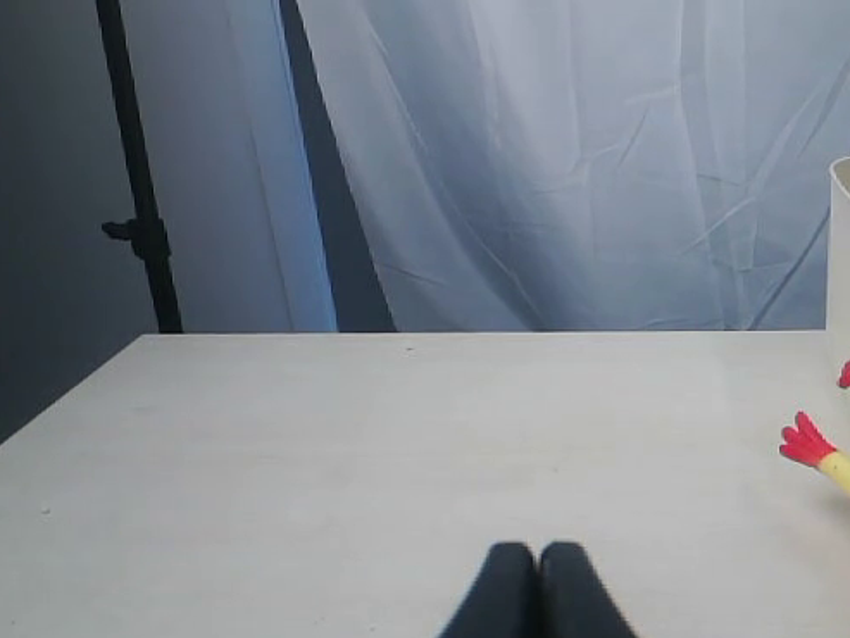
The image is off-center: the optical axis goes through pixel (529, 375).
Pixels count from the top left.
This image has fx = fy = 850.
Q1. Starting at the gripper's fingertips, how far do you go along each camera axis (x right, y down, z forward) to get to the red feet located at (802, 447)? Answer in metres as x, y, z.
A1. (0.142, 0.007, 0.331)

